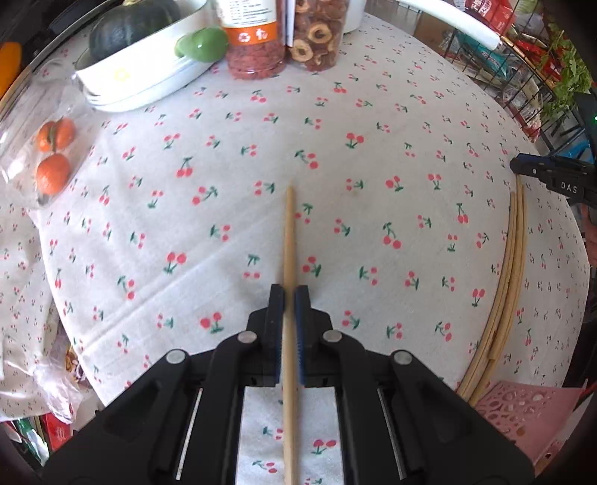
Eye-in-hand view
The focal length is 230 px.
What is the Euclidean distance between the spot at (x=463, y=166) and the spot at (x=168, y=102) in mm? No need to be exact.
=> approx. 278 mm
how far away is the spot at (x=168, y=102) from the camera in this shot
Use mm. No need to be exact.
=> approx. 167 mm
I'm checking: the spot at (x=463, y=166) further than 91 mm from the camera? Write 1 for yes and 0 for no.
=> 1
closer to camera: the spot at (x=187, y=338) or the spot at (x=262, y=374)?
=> the spot at (x=262, y=374)
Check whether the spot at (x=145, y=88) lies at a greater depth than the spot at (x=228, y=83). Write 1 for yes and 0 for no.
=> 0
